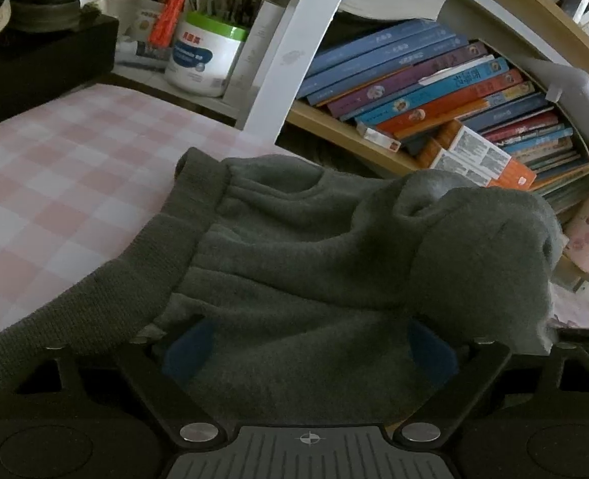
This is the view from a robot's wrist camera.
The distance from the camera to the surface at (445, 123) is 45 centimeters.
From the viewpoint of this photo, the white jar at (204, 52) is 41 centimeters away.
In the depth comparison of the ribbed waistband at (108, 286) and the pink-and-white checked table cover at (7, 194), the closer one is the ribbed waistband.
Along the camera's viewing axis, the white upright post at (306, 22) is 34 centimeters out.
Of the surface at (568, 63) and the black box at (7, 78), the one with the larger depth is the surface at (568, 63).
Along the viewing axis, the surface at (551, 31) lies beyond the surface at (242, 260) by 20 centimeters.
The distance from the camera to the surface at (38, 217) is 17 centimeters.
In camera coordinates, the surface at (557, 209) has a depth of 52 centimeters.
